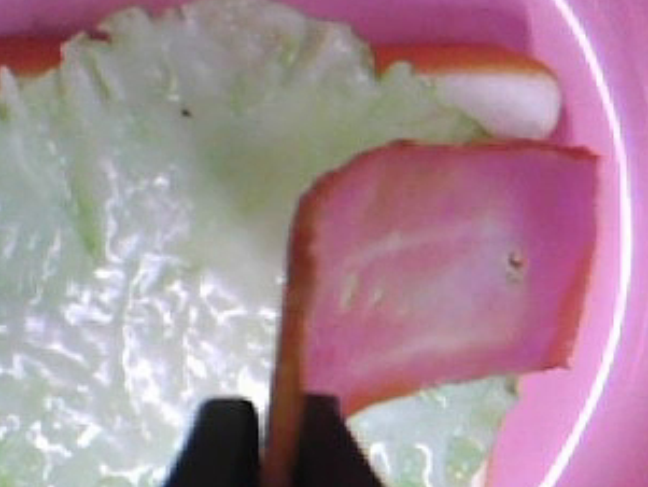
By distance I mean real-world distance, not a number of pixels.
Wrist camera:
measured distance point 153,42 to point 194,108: 1.2 cm
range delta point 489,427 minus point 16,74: 4.2 cm
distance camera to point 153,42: 16.1 cm
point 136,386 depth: 18.2 cm
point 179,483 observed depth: 9.6 cm
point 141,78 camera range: 16.1 cm
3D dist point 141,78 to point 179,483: 8.1 cm
